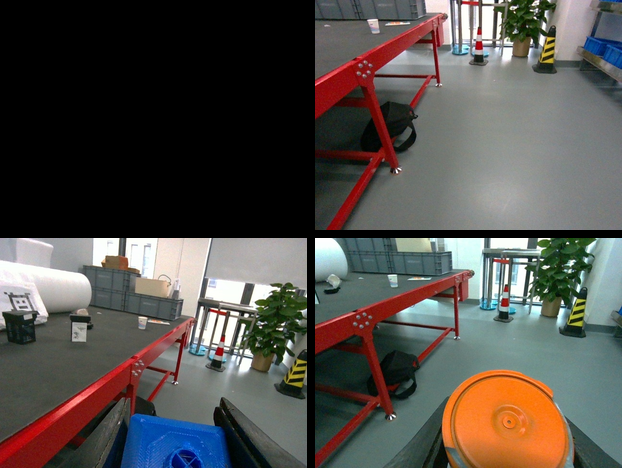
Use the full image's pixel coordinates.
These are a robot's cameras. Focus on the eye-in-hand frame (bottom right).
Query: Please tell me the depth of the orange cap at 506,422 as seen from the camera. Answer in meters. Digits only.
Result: 0.065
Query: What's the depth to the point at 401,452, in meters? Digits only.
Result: 0.062
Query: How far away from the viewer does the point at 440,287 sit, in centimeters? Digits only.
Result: 183.3
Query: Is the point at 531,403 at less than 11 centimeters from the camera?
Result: yep
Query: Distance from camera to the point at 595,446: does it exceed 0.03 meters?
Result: yep
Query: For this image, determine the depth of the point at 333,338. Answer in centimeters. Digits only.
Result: 86.4
